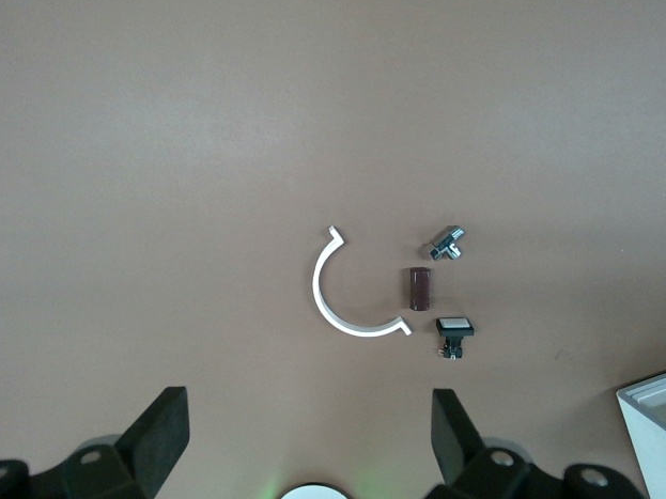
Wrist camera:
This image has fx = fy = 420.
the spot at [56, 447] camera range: 27.6 inches
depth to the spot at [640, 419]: 23.4 inches
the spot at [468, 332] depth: 24.1 inches
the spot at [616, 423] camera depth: 26.3 inches
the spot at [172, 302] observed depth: 25.5 inches
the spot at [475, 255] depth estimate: 24.5 inches
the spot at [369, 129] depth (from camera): 23.3 inches
